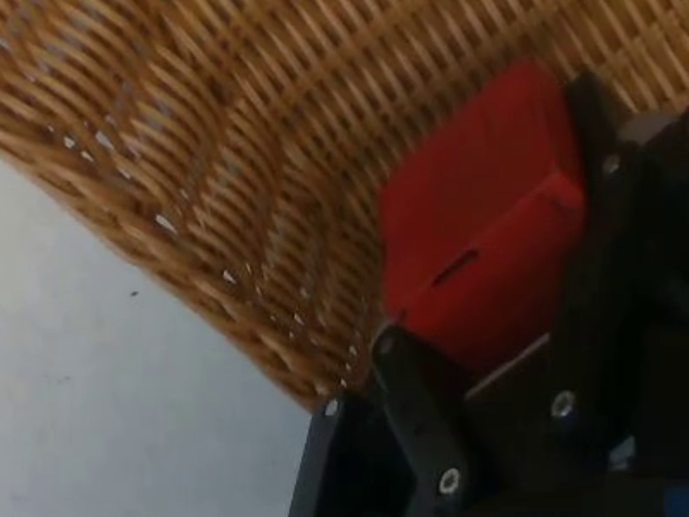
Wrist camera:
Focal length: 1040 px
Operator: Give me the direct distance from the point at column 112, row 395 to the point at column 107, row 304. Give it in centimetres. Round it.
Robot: 4 centimetres
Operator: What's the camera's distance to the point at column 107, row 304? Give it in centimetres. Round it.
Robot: 36 centimetres
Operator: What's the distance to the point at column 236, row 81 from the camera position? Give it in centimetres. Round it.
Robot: 30 centimetres
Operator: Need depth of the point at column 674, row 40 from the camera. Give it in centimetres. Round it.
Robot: 29 centimetres
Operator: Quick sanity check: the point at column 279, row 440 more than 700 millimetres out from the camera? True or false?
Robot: false
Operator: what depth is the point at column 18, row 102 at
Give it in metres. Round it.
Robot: 0.25 metres
